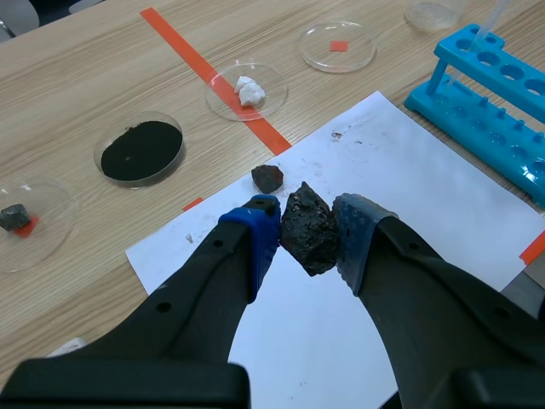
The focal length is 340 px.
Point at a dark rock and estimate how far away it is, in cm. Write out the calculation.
Position in the image: (309, 222)
Edge pixels: (289, 252), (331, 211)
Apparent size = sqrt((331 - 289)^2 + (252 - 211)^2) = 59 px
True size ≈ 2.4 cm
Depth = focal length * true size / apparent size = 340 * 2.4 / 59 = 13.8 cm
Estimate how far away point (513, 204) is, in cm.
28.8
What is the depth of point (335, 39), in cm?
41.1
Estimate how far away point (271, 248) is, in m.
0.131
